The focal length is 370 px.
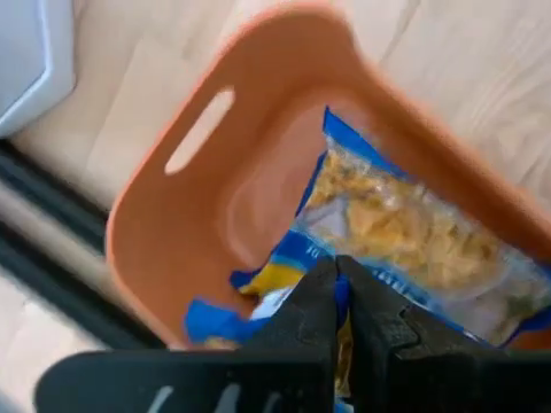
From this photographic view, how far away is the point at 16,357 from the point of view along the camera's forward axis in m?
0.286

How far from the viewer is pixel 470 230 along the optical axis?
16.0 cm

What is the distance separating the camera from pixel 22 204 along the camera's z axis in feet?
0.884

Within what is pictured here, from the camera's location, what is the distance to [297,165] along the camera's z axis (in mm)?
208

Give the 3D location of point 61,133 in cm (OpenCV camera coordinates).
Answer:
(-14.2, -4.8, 25.6)

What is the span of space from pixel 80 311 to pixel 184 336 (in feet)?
0.371

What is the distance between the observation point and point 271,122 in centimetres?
20.3

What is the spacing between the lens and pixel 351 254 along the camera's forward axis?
0.562 feet

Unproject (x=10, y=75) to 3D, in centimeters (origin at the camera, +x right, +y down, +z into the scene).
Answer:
(-14.7, -7.3, 21.6)

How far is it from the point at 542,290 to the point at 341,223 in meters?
0.093

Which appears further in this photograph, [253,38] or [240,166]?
[240,166]

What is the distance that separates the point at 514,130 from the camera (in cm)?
18.0

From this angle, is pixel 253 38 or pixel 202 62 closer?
pixel 253 38

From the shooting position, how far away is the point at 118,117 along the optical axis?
0.242 metres

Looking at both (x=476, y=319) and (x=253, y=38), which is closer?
(x=253, y=38)

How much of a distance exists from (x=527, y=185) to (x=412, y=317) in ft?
0.524

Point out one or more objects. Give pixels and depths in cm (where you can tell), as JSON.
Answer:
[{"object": "blue-white noodle packet", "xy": [425, 235], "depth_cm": 16.4}, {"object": "bowl", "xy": [191, 133]}]

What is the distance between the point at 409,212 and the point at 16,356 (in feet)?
0.984
